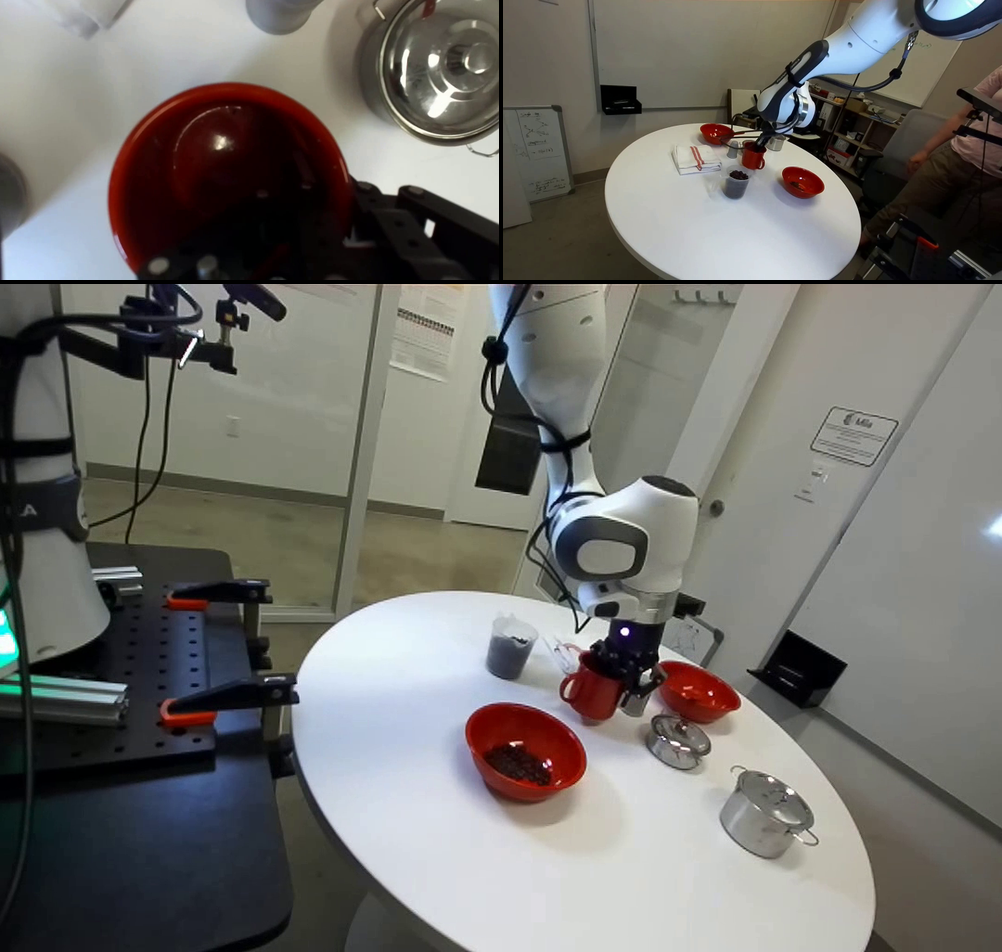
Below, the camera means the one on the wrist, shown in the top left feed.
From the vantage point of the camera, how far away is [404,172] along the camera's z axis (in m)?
0.247

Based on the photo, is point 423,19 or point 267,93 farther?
point 423,19

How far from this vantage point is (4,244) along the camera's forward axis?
8.55 inches

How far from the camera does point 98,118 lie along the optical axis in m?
0.216

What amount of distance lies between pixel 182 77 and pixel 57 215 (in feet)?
0.433

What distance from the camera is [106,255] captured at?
0.226m

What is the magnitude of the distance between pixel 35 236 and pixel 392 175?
0.270 meters

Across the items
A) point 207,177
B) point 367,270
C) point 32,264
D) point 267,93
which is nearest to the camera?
point 367,270

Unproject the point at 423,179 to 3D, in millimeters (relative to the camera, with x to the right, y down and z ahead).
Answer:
(142, 32, 250)

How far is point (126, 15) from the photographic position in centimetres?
21.1

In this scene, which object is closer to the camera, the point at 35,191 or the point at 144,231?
the point at 144,231

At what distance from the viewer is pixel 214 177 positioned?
177 mm

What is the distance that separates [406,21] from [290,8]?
0.073 metres

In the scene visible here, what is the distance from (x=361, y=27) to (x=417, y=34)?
54mm

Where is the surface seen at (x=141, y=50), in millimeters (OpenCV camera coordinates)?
(-74, -62, 214)

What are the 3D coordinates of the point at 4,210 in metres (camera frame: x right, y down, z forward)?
(-0.148, 0.043, 0.189)

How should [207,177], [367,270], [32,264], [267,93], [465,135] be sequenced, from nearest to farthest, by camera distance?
[367,270]
[267,93]
[207,177]
[465,135]
[32,264]

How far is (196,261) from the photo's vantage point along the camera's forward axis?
87 mm

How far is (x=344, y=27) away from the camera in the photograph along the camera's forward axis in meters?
0.229

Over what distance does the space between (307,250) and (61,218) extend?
0.662 feet

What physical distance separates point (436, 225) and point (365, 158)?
0.455 ft

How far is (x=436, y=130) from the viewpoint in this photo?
19.9 cm

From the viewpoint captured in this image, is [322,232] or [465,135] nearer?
[322,232]
